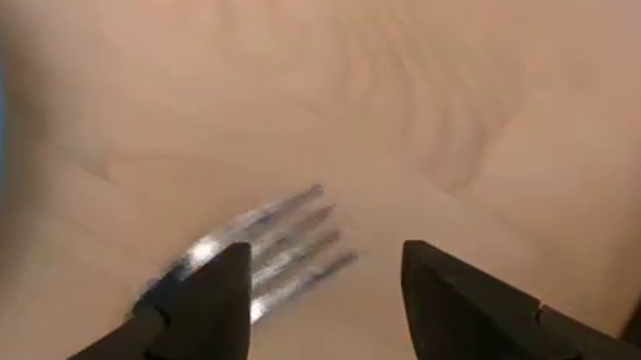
Input: Distance of the spot at [545, 283] relative to the spot at [621, 45] in cm? Answer in a sentence.
Output: They're about 8.0cm apart.
Input: Distance of the spot at [300, 356] relative to the spot at [597, 119] in cm? Answer in a sentence.
Output: They're about 11.9cm apart.
Input: Distance of the spot at [316, 49] relative to the spot at [603, 93] in cm? Answer in a sentence.
Output: They're about 9.6cm apart.
Input: What's the depth to the spot at [597, 119] in cm? Tell me briefly.
Output: Approximately 17.1cm.
Input: Say the depth of the spot at [365, 318]. Report lengths in cm. Tell me briefly.
Output: Depth: 15.2cm.
Input: The spot at [603, 93] is how far from the camera in cm? Tell me briefly.
Output: Approximately 17.1cm.
Input: How much distance separates the camera from the spot at [545, 283] in cm? Tell me briefly.
Output: Depth: 16.8cm.
Input: what depth is the spot at [621, 45] at
Report lengths in cm. Answer in a sentence.
Output: Its depth is about 17.2cm.
